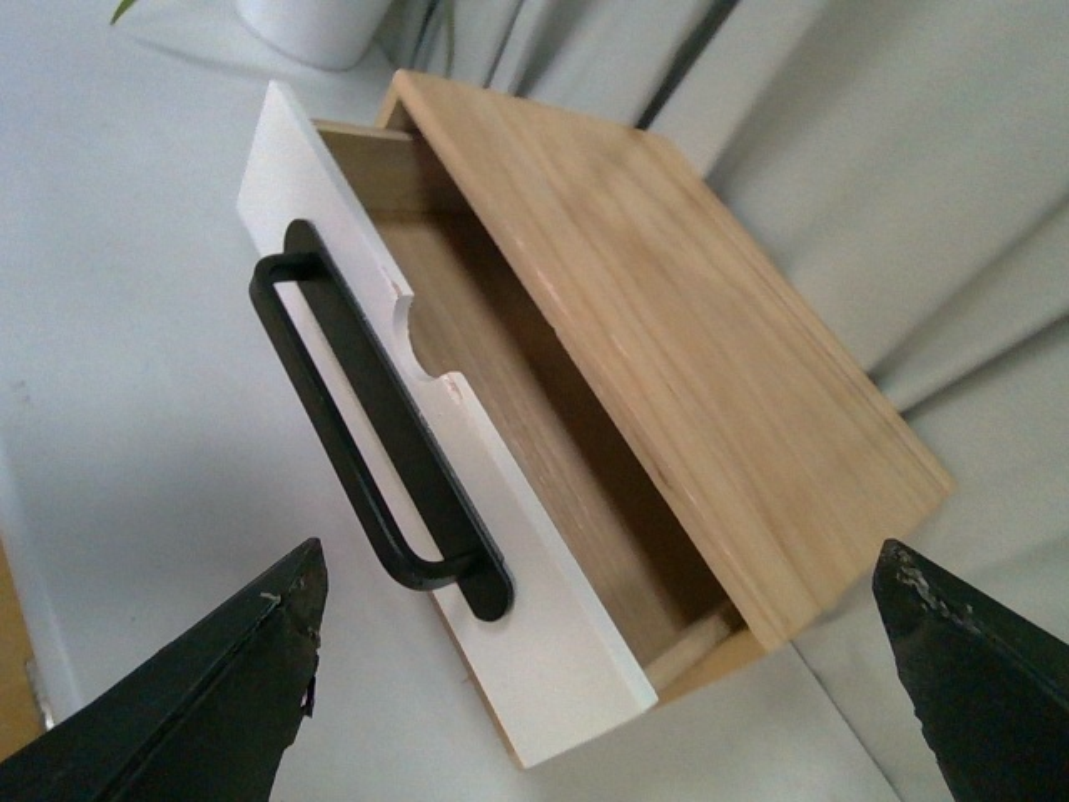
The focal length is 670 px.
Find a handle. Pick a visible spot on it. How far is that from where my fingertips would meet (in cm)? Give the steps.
Where the fingertips would meet: pixel (587, 558), depth ≈ 10.0 cm
Handle: pixel (470, 563), depth ≈ 25.2 cm
Forward = object depth - fingertip depth = 25.2 - 10.0 = 15.2 cm
Right of the fingertips ≈ -3.2 cm
Down from the fingertips ≈ 3.6 cm
Straight-line distance = √(forward² + right² + down²) = √(15.2² + (-3.2)² + 3.6²) = 15.9 cm
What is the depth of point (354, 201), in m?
0.30
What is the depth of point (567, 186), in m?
0.39
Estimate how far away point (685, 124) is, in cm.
52.4
